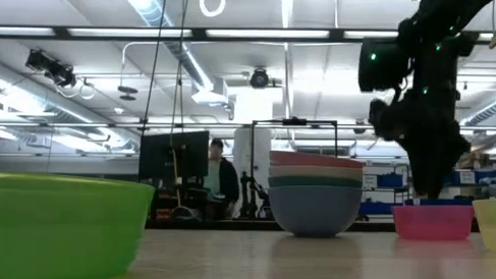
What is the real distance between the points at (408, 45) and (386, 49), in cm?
3.3
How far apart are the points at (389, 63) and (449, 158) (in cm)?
15.2
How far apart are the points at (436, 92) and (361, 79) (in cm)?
10.4
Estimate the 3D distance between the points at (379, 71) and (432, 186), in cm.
17.4
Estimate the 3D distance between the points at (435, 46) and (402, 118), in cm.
13.4
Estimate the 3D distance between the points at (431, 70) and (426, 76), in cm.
0.9
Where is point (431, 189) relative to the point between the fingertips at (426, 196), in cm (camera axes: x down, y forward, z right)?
-0.8, 1.3, 1.2
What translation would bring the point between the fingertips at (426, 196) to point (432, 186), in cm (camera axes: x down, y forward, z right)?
-1.2, 1.3, 1.3
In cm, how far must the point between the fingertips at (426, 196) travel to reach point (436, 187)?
2.2
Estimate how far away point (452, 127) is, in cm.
44.1
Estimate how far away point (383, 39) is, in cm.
47.3
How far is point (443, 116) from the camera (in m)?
0.417
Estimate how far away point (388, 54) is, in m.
0.449
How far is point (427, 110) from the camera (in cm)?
36.4
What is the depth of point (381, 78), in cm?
46.4
